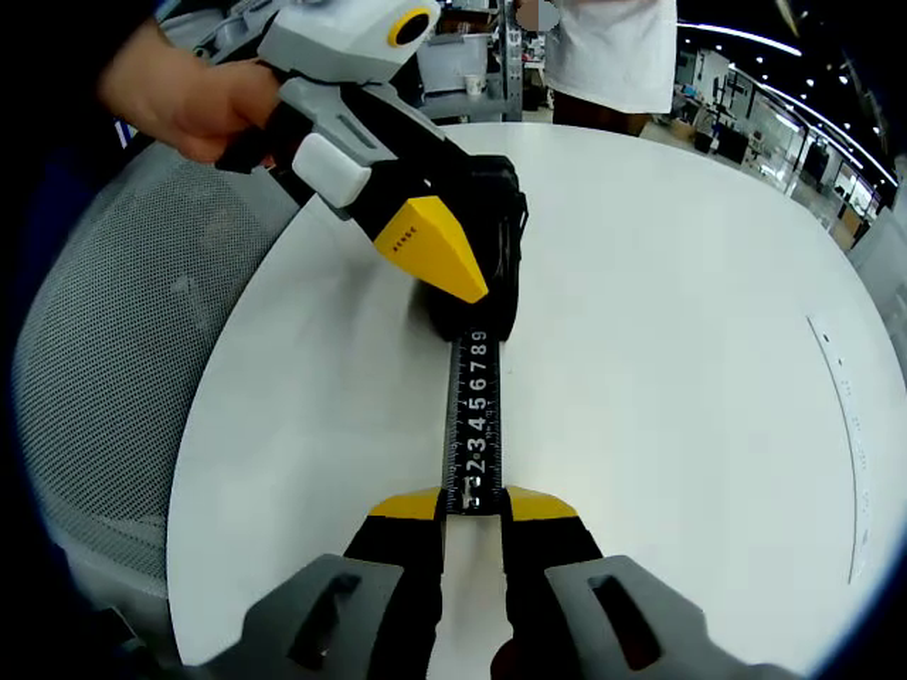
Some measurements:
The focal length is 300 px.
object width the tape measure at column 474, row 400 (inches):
1.0
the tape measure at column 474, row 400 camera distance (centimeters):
14.1
